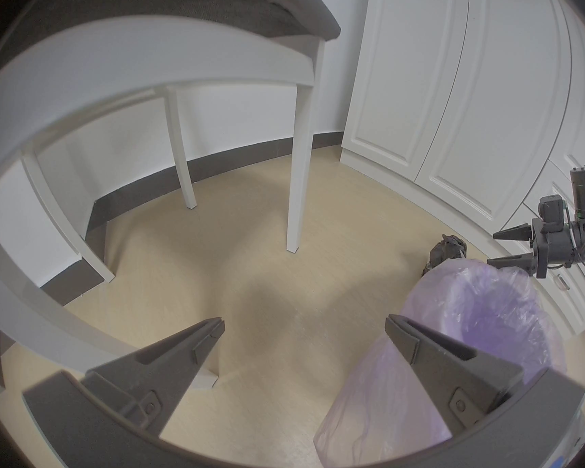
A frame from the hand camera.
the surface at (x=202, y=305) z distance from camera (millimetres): 321
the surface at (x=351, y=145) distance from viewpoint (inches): 30.0
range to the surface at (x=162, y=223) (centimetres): 47.4
